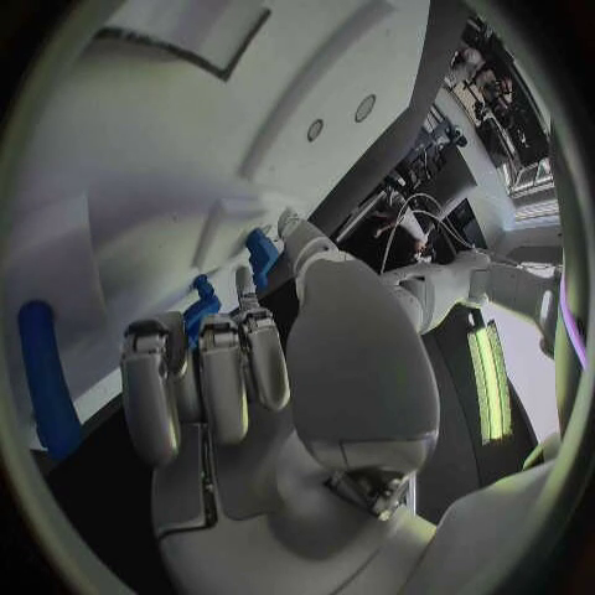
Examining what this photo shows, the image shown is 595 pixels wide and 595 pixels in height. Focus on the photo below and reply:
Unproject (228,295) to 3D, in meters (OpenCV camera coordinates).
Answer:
(-0.093, -0.004, 0.234)

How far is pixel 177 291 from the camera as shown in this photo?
116 millimetres

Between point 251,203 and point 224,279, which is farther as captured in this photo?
point 224,279

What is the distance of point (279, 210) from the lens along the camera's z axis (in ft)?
0.45

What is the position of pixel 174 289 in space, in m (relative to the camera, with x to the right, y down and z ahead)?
(-0.090, -0.006, 0.109)

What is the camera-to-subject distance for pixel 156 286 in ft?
0.29

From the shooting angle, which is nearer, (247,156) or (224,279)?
(247,156)

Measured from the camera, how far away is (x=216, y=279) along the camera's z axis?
163 mm

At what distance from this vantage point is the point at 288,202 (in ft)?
0.46

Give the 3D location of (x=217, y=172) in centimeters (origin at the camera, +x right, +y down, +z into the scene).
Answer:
(-3.5, -4.8, 6.6)

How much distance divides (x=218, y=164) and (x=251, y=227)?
6.2cm

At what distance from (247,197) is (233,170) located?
24 mm

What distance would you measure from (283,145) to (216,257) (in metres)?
0.08

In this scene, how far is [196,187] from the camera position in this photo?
0.06 meters

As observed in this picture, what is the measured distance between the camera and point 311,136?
0.280 ft

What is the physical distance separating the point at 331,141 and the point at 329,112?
31 millimetres

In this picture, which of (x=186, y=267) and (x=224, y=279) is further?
(x=224, y=279)

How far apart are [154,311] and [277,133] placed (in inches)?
5.11

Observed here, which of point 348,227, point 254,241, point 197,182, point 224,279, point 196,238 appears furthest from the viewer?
point 348,227

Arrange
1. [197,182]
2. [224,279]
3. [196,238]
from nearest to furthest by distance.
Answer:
[197,182] → [196,238] → [224,279]

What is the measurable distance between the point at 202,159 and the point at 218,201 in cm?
2.8

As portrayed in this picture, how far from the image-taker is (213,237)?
9.7 centimetres

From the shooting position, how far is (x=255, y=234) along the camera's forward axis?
129mm
